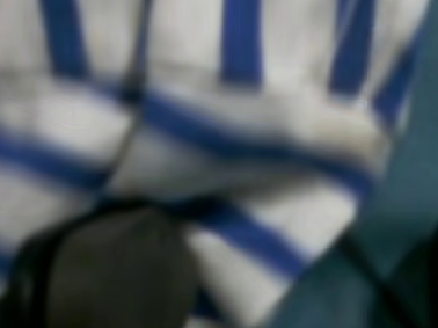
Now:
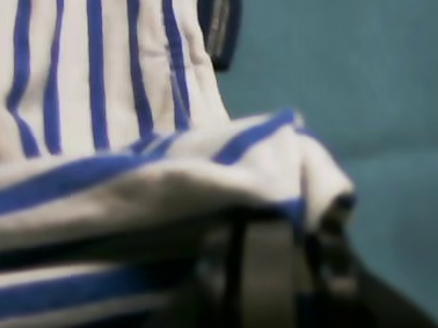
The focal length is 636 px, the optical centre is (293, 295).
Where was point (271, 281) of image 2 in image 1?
moved
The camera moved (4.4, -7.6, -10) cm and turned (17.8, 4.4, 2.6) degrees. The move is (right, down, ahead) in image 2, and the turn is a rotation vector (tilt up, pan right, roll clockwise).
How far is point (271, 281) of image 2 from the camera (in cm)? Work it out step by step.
Same point in image 1: it moved, so can't triangulate
Depth: about 9.7 cm
